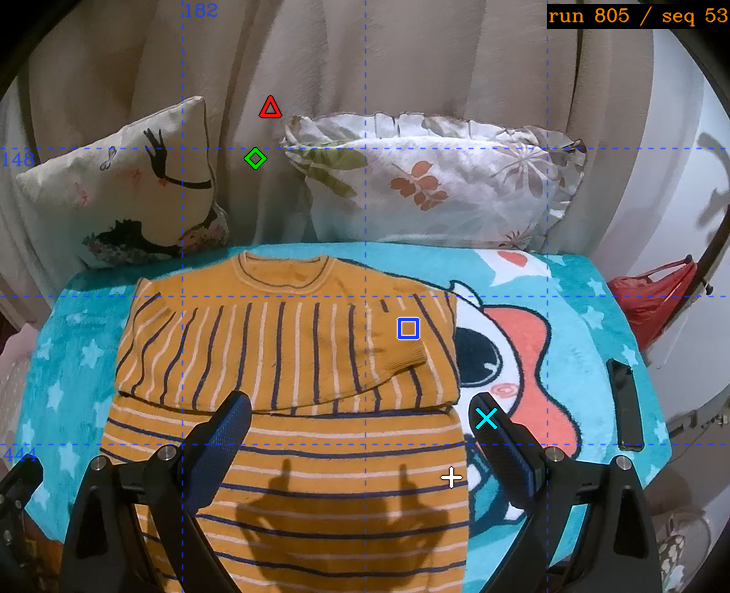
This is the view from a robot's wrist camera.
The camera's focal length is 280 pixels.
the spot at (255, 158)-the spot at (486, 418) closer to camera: The spot at (486, 418)
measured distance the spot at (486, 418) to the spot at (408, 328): 0.200 m
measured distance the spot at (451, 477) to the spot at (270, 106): 0.479 m
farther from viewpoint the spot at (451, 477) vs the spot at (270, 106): The spot at (270, 106)
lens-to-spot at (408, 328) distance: 0.290 m
